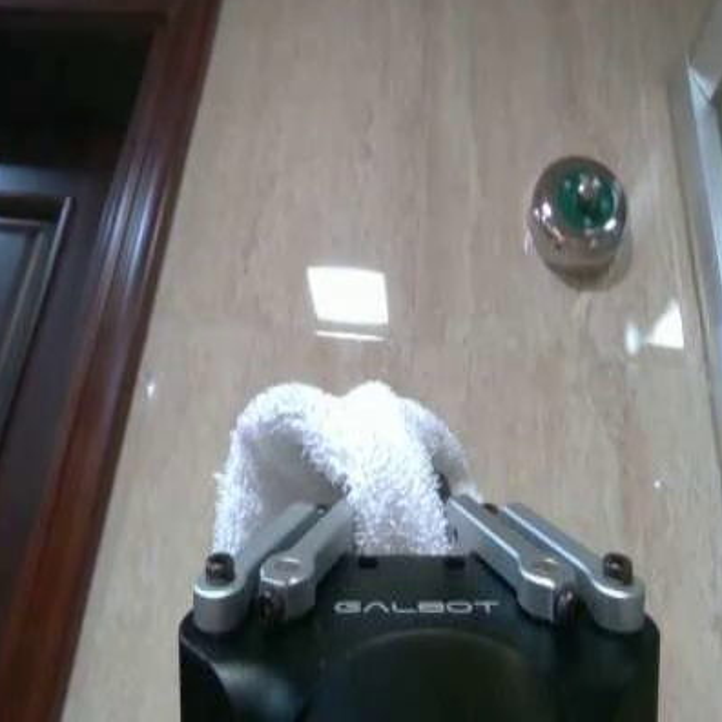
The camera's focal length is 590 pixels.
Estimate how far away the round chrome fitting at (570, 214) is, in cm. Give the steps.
Real size ≈ 8.9 cm
Opposite edges: (529, 212), (626, 219)
Size in the image = sqrt((626 - 529)^2 + (219 - 212)^2) = 97 px
Depth = focal length * real size / size in the image = 590 * 8.9 / 97 = 54.1 cm
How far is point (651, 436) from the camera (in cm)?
48.7
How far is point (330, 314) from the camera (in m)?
0.552
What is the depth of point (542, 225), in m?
0.571
